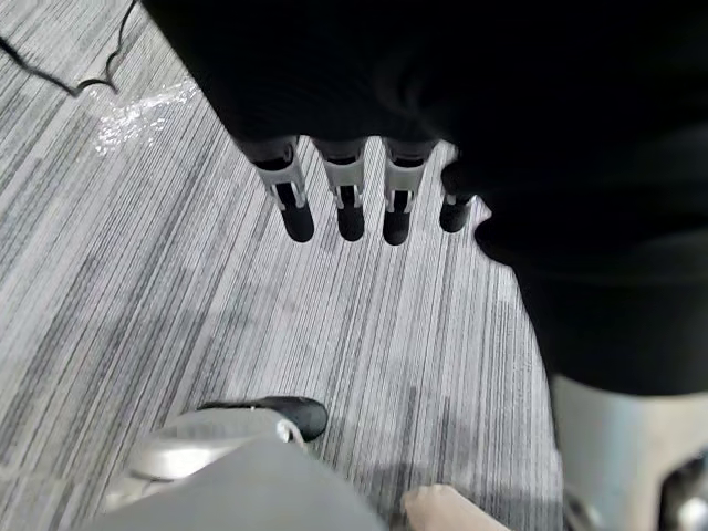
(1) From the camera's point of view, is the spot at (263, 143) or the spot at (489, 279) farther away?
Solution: The spot at (489, 279).
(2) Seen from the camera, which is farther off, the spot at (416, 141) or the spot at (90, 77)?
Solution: The spot at (90, 77).
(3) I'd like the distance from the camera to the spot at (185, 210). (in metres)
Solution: Around 0.592 m.
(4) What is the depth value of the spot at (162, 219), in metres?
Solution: Around 0.576 m.
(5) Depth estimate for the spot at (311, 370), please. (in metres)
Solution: Around 0.565 m.
